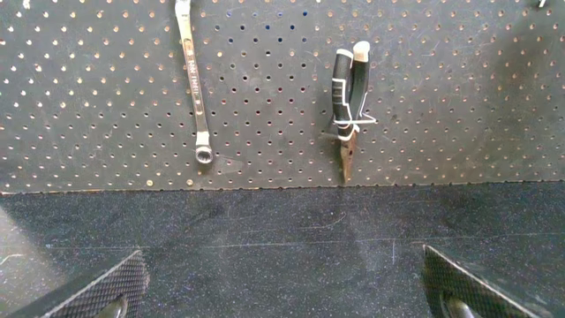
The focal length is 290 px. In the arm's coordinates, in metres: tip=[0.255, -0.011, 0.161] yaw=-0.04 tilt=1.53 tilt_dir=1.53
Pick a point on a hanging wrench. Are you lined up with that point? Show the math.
Hanging wrench: pixel (191, 79)
Spot straight below the gripper: below the image
Gap right in the image ~ -0.108 m
Gap up in the image ~ 0.239 m
Image right, in the arm's axes = (cos(yaw), sin(yaw)) = (cos(-0.04), sin(-0.04)) = (0.999, -0.040)
Image up, in the arm's axes = (-sin(yaw), cos(yaw)) = (0.040, 0.999)
Move = gap right * image right + gap up * image up = -0.108 * (0.999, -0.040) + 0.239 * (0.040, 0.999) = (-0.098, 0.243) m
New position = tip + move = (0.255, -0.011) + (-0.098, 0.243) = (0.157, 0.232) m
Distance to move = sqrt((-0.098)**2 + 0.243**2) = 0.262 m
Lined up (within 0.02 m)? 0.262 >= 0.02, so no
